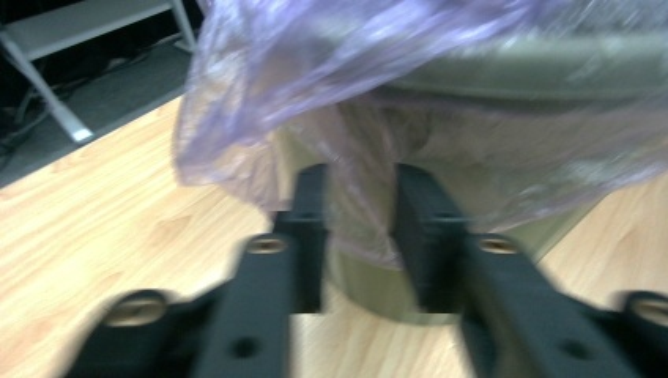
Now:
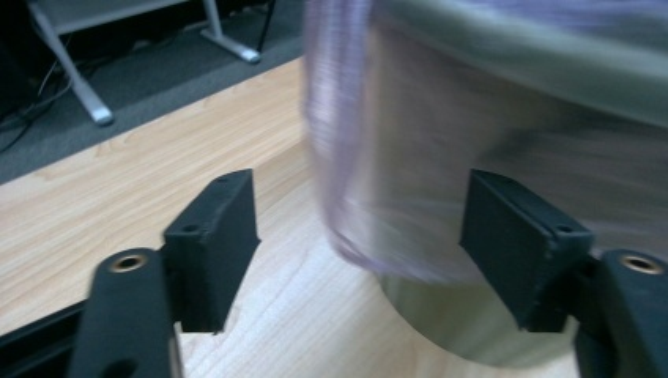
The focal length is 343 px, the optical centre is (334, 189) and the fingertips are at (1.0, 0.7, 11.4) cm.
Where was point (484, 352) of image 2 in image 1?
[406, 313]
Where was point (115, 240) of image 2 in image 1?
[71, 248]
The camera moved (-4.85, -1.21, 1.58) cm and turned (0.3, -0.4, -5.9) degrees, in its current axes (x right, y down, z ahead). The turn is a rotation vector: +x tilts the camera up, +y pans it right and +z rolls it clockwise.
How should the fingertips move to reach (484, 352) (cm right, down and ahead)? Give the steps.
Same point in image 1: (406, 313)
Lens distortion: small
With the camera's turn undone = (406, 313) rotated by (-0.3, 0.4, 5.9) degrees = (395, 322)
Disparity in x = 395 - 484 = -89 px
Pixels from centre = 395 - 334 = 61 px
Depth = (focal length × move right - pixels from centre × move ahead) / disparity = (343 × (-4.85) - 61 × 1.58) / (-89) = (-1663.55 - 96.38) / (-89) = -1759.93 / (-89) = 19.8 cm
Right of the camera ≈ 8.8 cm
Down from the camera ≈ 9.5 cm
Offset = (right, down, depth) - fingertips = (8.8, 9.5, 19.8) - (1.0, 0.7, 11.4) = (7.8, 8.8, 8.4) cm
Between the fingers? no
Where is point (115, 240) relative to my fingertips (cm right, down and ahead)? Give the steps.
Same point in image 1: (71, 248)
Lens distortion: small
With the camera's turn undone = (71, 248) rotated by (-0.3, 0.4, 5.9) degrees = (70, 222)
Disparity in x = 70 - 115 = -45 px
Pixels from centre = 70 - 334 = -264 px
Depth = (focal length × move right - pixels from centre × move ahead) / disparity = (343 × (-4.85) - (-264) × 1.58) / (-45) = (-1663.55 - (-417.12)) / (-45) = -1246.43 / (-45) = 27.7 cm
Right of the camera = (x - centre x) × depth / focal length = (115 - 334) × 27.7 / 343 = -17.7 cm
Down from the camera = (y - centre y) × depth / focal length = (240 - 189) × 27.7 / 343 = 4.1 cm
Offset = (right, down, depth) - fingertips = (-17.7, 4.1, 27.7) - (1.0, 0.7, 11.4) = (-18.7, 3.4, 16.3) cm
Between the fingers? no
